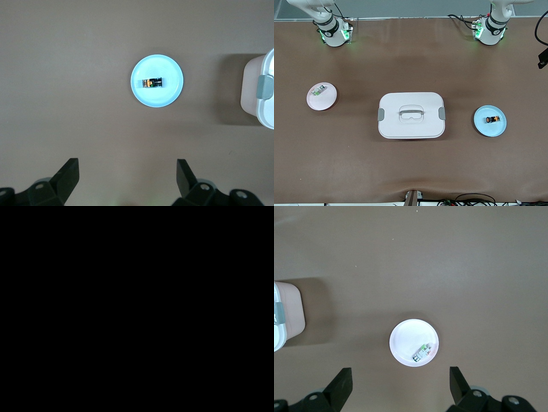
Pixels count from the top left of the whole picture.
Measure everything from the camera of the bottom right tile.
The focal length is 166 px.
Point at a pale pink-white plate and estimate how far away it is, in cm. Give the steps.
Position in the image: (405, 343)
Edges: (389, 342), (439, 342)
Size in pixels = 439 - 389 = 50 px
Actual size ~ 18.7 cm
Distance from the camera = focal length * actual size / size in pixels = 166 * 18.7 / 50 = 62.1 cm
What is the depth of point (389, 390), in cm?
66.5
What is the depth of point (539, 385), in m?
0.645
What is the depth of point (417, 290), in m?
0.617
